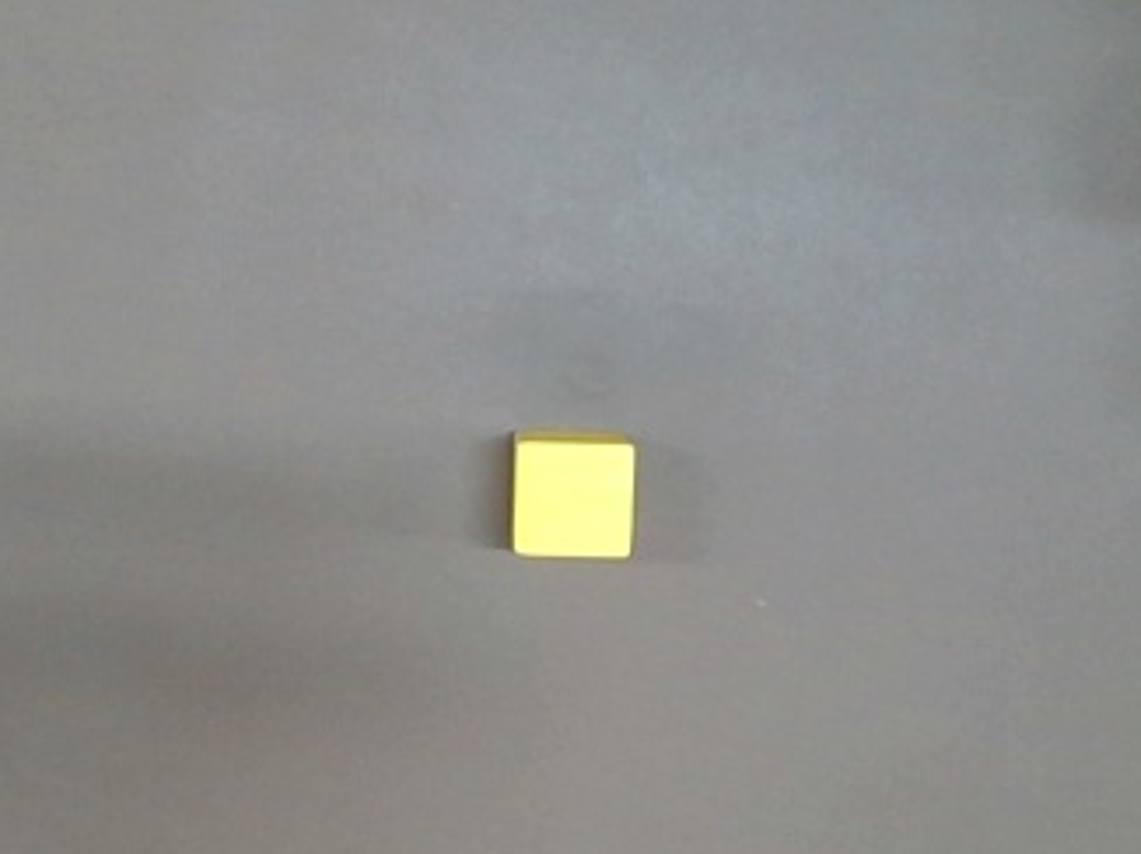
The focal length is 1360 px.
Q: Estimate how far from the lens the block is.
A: Roughly 57.9 centimetres.
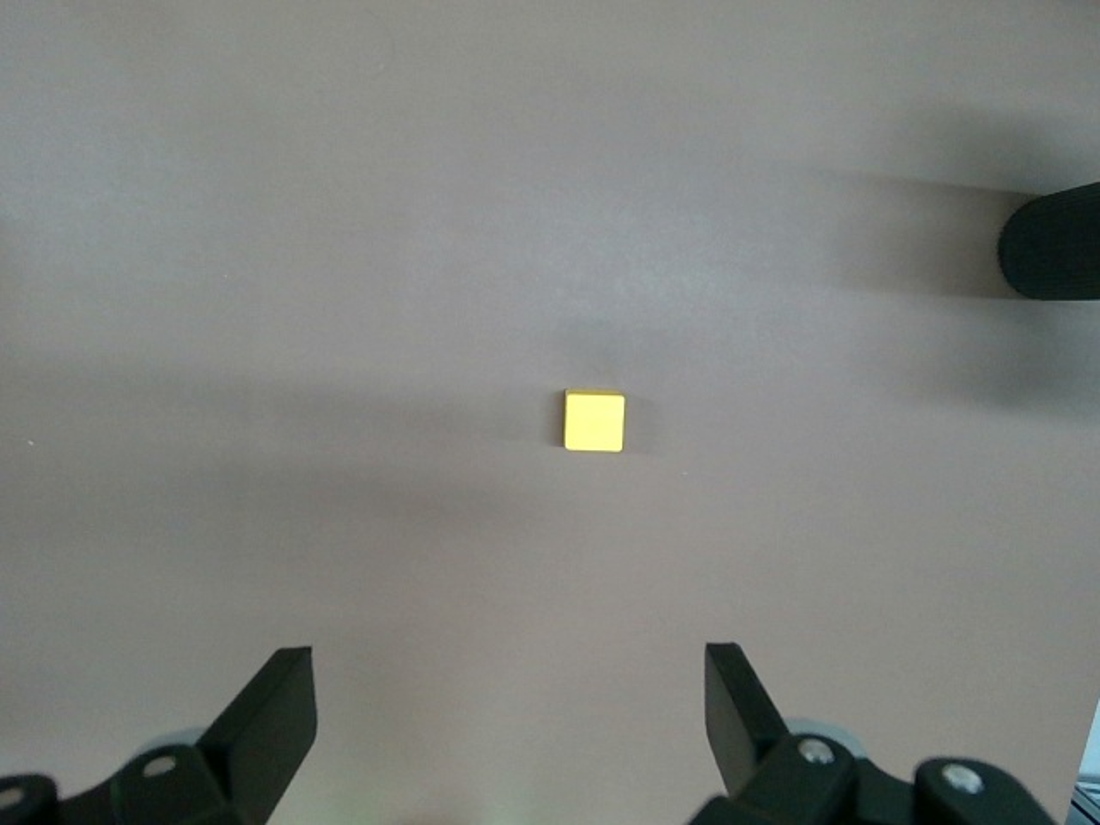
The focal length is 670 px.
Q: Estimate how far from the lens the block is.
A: Roughly 58.2 centimetres.
